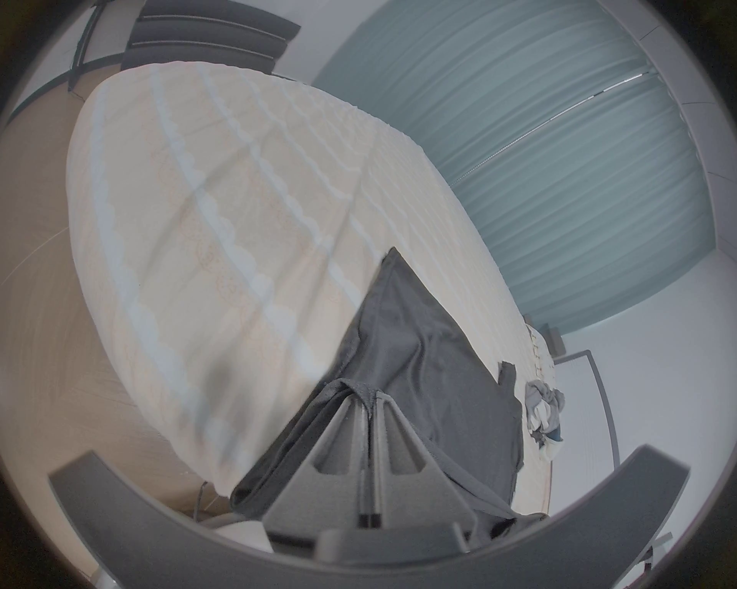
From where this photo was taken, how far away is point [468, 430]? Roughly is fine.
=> It's 23 cm away.
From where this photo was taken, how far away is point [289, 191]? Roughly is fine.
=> It's 18 cm away.
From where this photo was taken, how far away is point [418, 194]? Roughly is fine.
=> It's 49 cm away.
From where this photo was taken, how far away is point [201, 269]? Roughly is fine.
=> It's 11 cm away.
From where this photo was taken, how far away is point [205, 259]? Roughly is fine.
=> It's 11 cm away.
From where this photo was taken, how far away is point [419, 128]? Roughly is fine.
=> It's 118 cm away.
